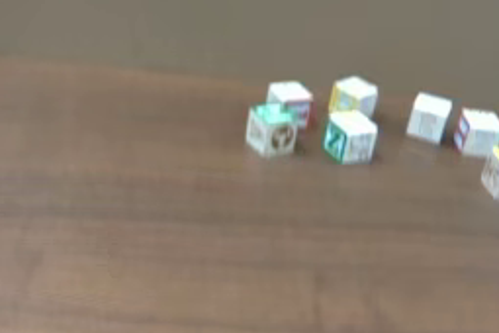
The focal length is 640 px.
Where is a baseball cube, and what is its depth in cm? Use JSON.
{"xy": [349, 130], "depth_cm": 49.9}
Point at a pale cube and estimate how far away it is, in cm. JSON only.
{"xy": [271, 120], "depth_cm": 49.6}
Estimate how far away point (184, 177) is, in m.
0.462
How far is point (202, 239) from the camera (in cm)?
40.3
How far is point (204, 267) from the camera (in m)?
0.381
